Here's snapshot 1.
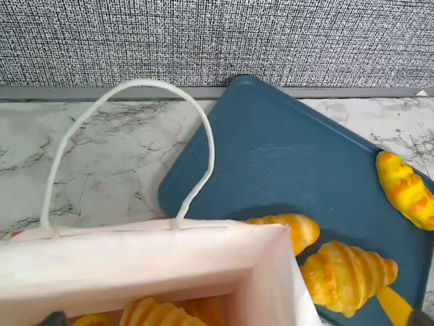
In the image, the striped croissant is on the right.
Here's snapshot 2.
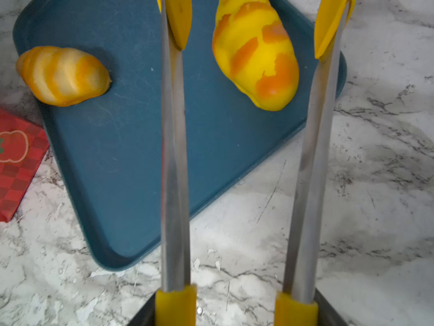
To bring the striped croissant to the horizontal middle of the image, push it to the right.
